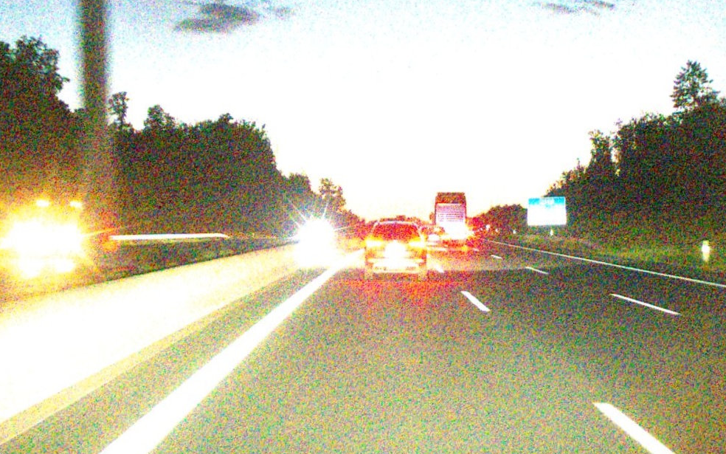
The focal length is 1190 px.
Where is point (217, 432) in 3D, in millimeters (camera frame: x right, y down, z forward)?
(-1091, 1462, 8980)

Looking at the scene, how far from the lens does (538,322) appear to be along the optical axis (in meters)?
19.4

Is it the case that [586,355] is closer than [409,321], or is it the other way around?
[586,355]

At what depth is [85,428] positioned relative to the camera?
9028 millimetres

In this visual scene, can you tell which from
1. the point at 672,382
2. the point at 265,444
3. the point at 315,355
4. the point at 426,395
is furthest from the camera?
the point at 315,355

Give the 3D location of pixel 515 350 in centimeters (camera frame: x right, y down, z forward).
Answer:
(194, 149, 1508)

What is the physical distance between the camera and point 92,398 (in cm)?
1051

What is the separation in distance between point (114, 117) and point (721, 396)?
9934 mm

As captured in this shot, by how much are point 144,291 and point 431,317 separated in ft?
20.2

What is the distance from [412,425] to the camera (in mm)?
9293

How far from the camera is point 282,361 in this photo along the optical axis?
1370 centimetres

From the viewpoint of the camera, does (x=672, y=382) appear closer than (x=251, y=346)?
Yes

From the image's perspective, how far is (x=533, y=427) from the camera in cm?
935

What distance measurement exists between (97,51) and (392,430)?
31.3 feet

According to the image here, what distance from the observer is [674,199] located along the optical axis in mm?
73210

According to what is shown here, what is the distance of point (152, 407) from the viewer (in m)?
9.97

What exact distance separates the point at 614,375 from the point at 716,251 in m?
38.6

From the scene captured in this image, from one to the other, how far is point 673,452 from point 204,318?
1190cm

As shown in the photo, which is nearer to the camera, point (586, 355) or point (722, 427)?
point (722, 427)

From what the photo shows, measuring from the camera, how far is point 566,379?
12.1 meters

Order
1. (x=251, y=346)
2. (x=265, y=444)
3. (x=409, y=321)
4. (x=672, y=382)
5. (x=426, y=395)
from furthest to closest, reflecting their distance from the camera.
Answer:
1. (x=409, y=321)
2. (x=251, y=346)
3. (x=672, y=382)
4. (x=426, y=395)
5. (x=265, y=444)

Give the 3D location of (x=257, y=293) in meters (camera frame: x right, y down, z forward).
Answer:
(-2.34, 1.41, 26.70)

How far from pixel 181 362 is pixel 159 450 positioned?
208 inches
